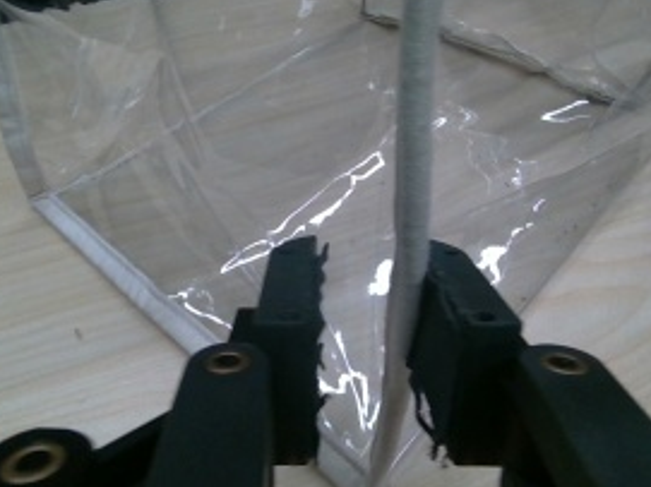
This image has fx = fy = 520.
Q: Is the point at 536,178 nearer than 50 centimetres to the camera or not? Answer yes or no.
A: yes
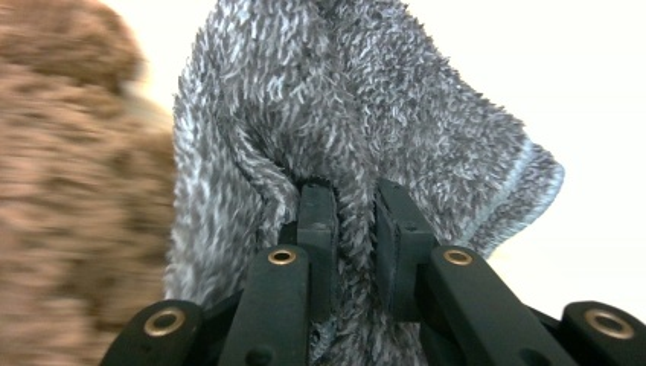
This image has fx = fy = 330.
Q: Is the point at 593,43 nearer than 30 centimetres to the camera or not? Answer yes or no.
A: yes
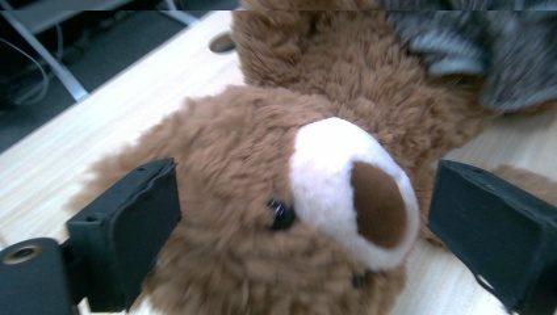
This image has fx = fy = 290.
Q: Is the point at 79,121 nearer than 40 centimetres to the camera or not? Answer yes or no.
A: yes
